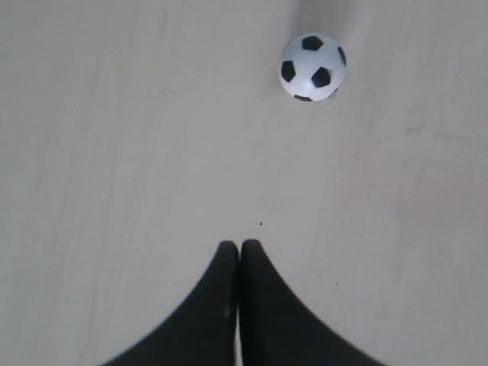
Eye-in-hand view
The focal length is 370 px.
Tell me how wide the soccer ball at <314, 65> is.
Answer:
3.4 cm
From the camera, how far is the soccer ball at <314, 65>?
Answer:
18.4 cm
